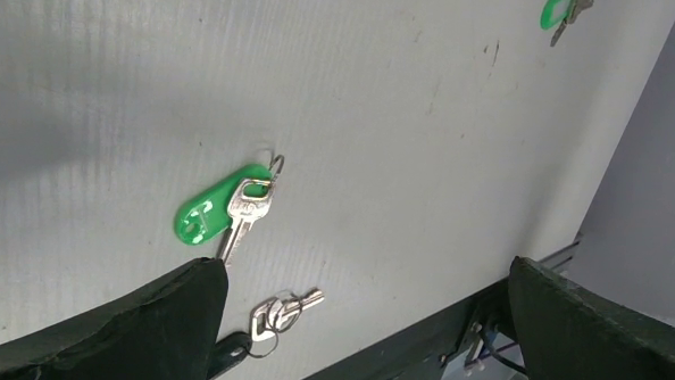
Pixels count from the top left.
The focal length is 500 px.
How far would the fingers have to move in a straight line to touch the black-capped key at (273, 316)? Reply in plain English.
Right now, the black-capped key at (273, 316) is 14.7 cm from the gripper tips.

Robot self-check: advance 10 cm in gripper direction; still short of the green-capped key at (222, 208)?
no

With a tolerance of 3 cm, is the gripper pointed at the green-capped key at (222, 208)?
no

